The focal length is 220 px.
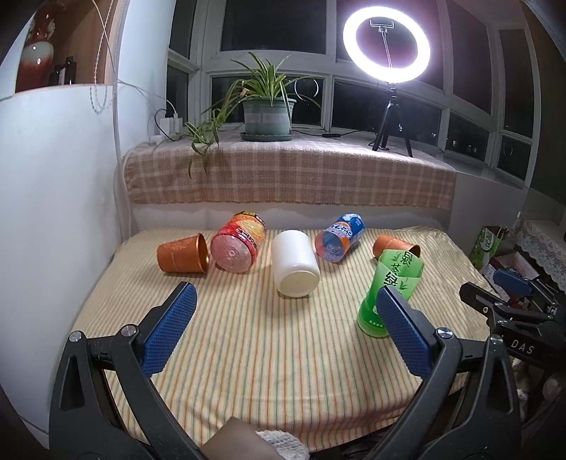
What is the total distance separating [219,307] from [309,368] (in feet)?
0.518

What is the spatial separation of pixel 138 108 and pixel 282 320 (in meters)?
0.638

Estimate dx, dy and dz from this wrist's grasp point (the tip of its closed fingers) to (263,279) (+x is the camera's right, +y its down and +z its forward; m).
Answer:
(-0.034, 0.057, 0.230)

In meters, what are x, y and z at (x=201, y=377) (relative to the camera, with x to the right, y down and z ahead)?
(-0.097, 0.180, 0.197)

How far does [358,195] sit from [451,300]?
1.052 feet

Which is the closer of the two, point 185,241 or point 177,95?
point 185,241

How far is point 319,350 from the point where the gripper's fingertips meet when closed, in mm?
174

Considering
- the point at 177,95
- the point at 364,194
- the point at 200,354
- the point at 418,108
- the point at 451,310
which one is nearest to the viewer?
the point at 200,354

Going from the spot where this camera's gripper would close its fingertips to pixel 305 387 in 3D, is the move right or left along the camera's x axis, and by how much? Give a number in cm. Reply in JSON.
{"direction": "right", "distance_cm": 2.4}

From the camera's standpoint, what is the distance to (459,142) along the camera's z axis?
1157mm

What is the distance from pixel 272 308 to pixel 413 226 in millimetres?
482

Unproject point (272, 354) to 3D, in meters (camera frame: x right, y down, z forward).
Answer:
(-0.015, 0.161, 0.236)

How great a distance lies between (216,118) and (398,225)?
0.530 meters

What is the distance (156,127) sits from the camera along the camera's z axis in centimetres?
56.4

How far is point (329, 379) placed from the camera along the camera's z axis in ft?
0.670

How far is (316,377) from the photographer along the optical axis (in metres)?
0.208

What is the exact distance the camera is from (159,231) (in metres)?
0.479

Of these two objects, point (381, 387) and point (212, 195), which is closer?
point (381, 387)

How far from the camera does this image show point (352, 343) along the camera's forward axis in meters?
0.250

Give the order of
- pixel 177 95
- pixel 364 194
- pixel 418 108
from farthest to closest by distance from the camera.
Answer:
1. pixel 418 108
2. pixel 177 95
3. pixel 364 194

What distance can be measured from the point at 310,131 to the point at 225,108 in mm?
744

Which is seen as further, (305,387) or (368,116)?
(368,116)

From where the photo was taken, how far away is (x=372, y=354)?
0.232 metres

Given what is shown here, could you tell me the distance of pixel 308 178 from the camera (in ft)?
1.563

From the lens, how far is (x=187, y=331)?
0.830 ft

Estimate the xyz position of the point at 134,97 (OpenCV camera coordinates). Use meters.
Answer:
(-0.409, -0.347, 0.415)

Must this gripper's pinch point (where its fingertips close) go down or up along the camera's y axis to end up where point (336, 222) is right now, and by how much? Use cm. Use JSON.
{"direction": "up", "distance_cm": 3.8}
